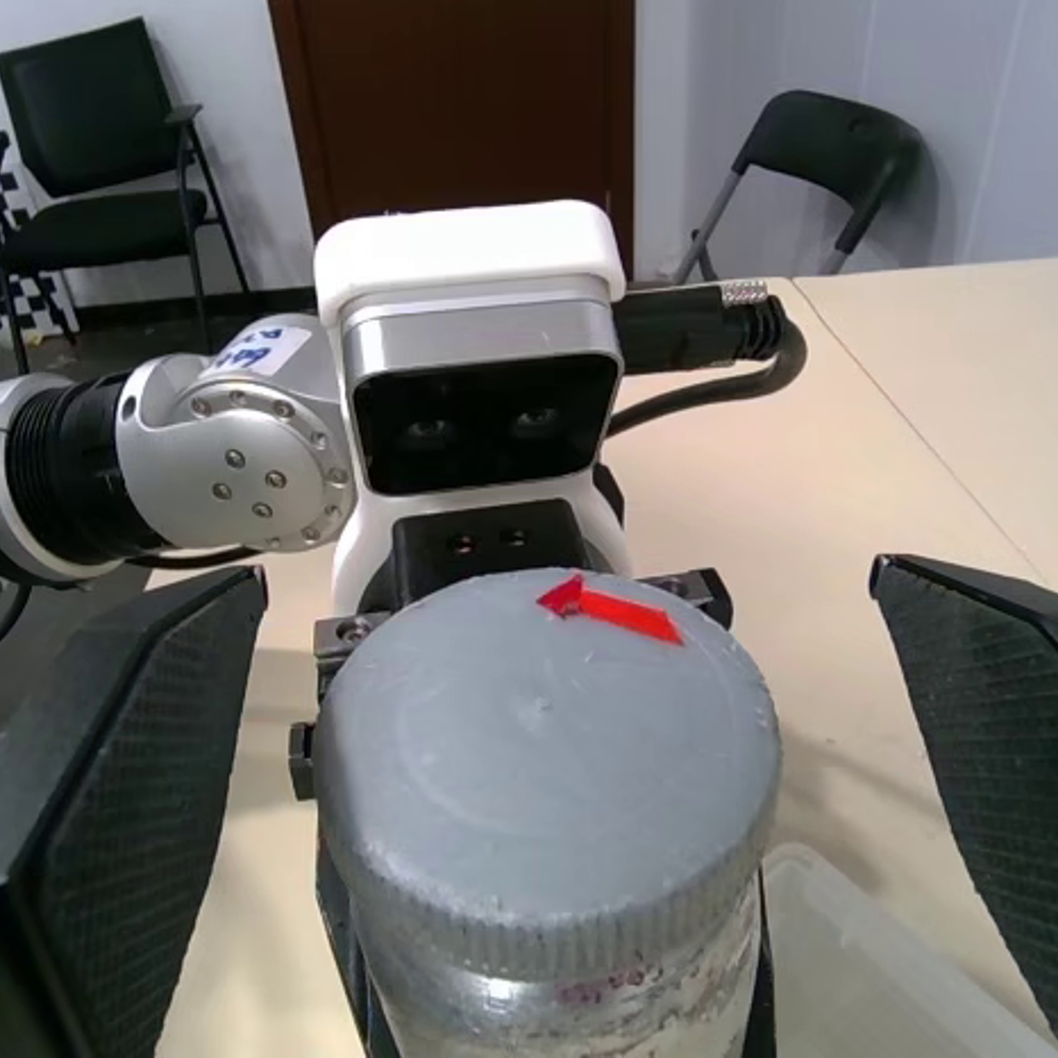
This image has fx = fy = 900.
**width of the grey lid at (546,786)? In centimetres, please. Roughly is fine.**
4 centimetres

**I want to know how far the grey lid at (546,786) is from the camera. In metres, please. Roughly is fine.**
0.08 metres

